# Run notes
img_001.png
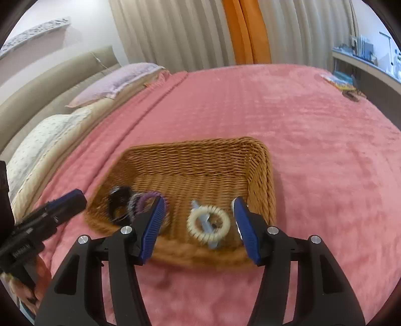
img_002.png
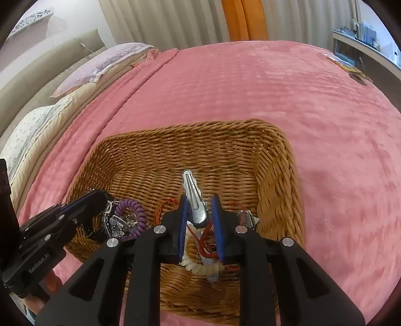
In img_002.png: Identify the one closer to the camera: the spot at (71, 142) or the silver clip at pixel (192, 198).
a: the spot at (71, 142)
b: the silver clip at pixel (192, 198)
b
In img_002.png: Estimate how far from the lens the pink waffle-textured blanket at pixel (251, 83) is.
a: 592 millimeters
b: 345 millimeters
b
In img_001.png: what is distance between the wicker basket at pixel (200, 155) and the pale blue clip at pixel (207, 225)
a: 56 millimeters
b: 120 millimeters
b
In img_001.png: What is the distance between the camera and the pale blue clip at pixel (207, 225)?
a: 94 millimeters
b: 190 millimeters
b
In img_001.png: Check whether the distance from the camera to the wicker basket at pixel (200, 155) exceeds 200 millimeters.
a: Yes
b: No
a
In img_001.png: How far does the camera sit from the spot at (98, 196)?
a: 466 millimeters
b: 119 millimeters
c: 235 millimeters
c
